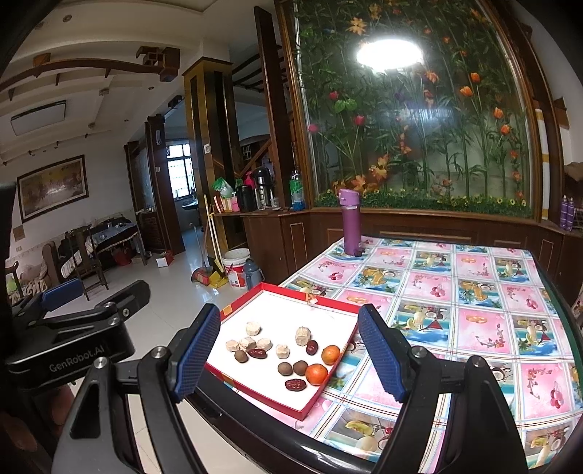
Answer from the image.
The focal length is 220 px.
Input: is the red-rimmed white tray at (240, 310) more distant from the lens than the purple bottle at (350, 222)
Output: nope
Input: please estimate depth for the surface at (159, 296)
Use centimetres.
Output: around 213.4 centimeters
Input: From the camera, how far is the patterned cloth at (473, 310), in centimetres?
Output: around 35.3 centimeters
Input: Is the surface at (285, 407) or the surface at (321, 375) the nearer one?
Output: the surface at (285, 407)
